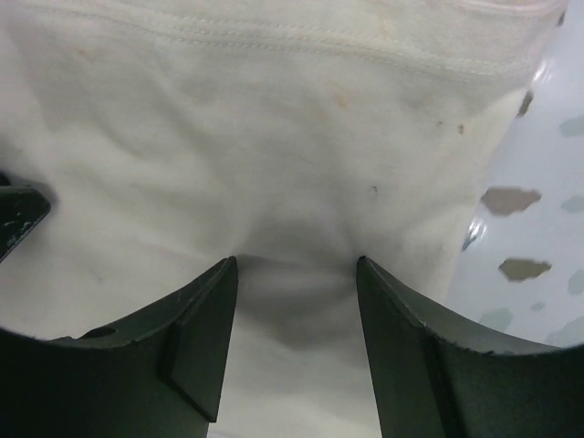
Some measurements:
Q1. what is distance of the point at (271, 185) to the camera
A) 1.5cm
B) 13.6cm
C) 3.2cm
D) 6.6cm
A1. B

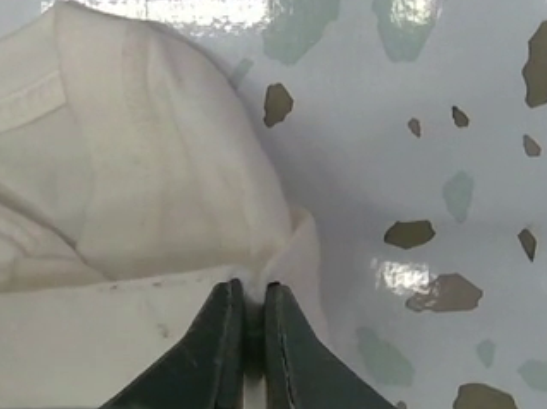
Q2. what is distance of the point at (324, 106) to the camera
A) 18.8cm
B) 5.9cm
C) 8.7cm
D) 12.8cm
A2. A

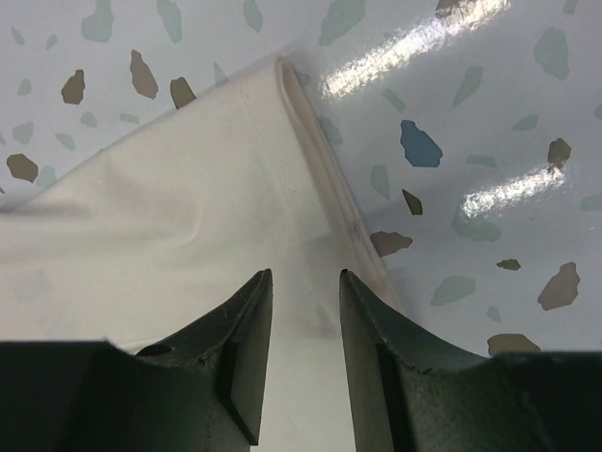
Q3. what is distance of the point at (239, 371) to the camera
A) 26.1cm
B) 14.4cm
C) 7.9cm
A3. C

